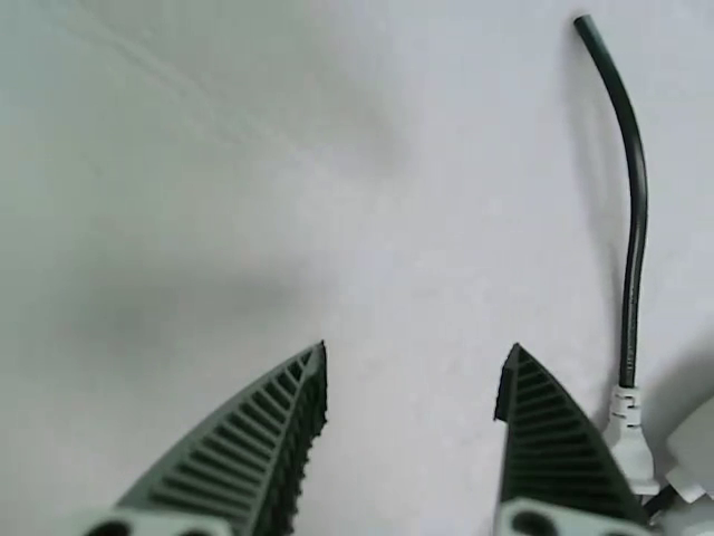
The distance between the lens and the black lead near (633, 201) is 163 millimeters.
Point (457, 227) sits 173 millimeters from the camera.
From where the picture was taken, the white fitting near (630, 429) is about 179 millimeters away.
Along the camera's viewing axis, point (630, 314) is 174 millimeters out.
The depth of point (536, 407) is 102 millimeters.
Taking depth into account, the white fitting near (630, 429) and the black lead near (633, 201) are 81 millimeters apart.
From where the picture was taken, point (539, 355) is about 182 millimeters away.
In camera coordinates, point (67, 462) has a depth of 195 millimeters.
